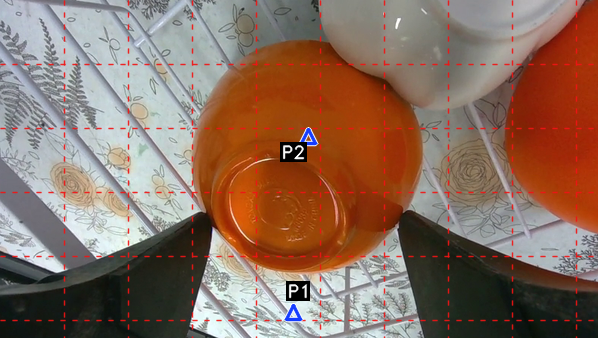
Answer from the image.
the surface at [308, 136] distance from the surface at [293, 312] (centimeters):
20.0
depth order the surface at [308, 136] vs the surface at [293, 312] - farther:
surface at [293, 312]
